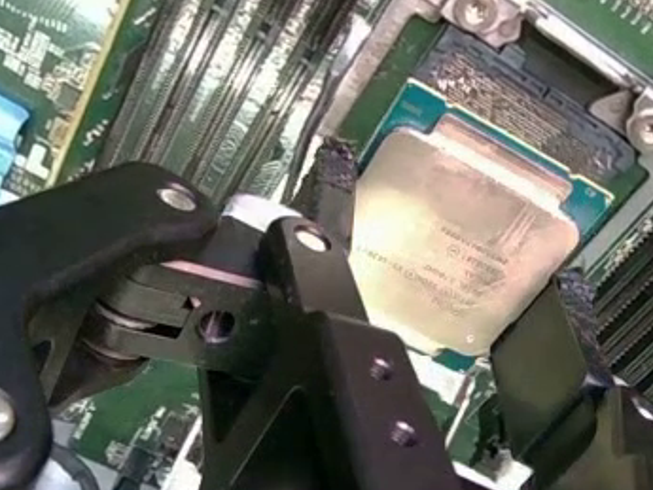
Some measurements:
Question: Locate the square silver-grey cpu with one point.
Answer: 476,250

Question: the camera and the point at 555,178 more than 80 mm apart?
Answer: Yes.

